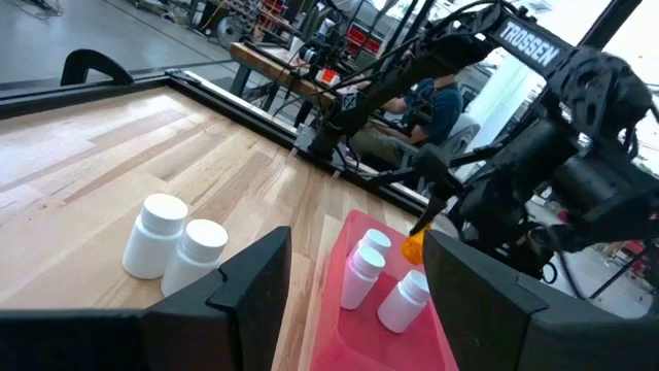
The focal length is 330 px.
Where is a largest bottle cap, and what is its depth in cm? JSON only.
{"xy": [163, 214], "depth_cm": 27.5}
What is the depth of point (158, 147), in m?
0.494
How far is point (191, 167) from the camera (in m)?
0.496
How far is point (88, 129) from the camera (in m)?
0.446
